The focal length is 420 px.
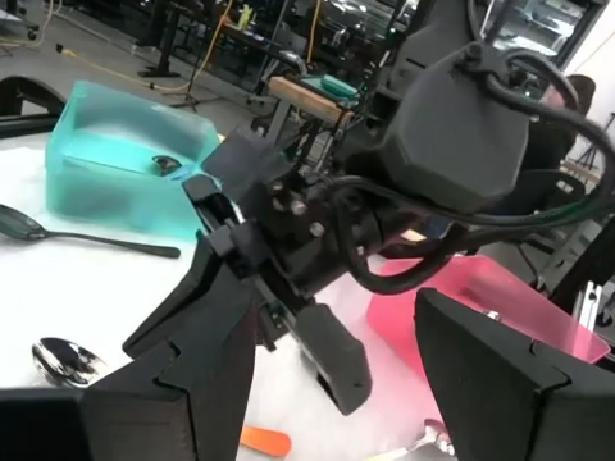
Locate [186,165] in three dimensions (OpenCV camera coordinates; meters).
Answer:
(-0.170, -0.090, 0.577)

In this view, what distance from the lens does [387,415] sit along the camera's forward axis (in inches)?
13.36

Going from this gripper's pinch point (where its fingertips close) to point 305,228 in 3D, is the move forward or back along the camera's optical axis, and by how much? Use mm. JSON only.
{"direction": "forward", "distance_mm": 94}

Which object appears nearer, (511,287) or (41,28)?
(511,287)

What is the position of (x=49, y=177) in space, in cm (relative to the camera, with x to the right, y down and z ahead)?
(-23.4, -4.8, 36.8)

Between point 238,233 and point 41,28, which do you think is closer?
point 238,233

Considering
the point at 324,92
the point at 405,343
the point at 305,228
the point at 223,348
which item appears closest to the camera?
the point at 223,348

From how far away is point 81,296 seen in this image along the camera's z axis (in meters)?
0.31

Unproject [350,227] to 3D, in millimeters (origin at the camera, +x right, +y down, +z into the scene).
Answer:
(21, -2, 209)

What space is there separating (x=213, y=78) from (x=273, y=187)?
183.77 inches

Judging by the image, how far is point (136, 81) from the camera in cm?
360.8

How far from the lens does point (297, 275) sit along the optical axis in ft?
0.70

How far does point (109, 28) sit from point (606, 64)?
206.07 inches

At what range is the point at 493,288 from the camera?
58.3 cm

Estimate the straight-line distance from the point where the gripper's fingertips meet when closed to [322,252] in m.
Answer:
0.10

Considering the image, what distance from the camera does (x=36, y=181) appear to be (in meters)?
0.42

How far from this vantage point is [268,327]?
0.717ft

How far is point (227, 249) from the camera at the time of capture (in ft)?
0.72

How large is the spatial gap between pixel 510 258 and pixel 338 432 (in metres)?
3.80

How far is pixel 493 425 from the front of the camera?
71mm

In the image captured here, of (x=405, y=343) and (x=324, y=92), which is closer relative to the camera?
(x=405, y=343)

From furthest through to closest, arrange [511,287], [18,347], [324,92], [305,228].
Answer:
[324,92] > [511,287] > [18,347] > [305,228]

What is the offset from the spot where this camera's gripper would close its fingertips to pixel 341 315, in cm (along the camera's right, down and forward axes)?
(2.8, 7.0, 33.1)

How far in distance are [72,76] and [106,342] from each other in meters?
3.55

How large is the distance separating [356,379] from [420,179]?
91mm

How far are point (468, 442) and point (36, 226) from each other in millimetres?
378

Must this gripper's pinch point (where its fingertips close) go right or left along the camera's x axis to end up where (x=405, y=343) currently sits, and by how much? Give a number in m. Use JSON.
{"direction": "right", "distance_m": 0.088}
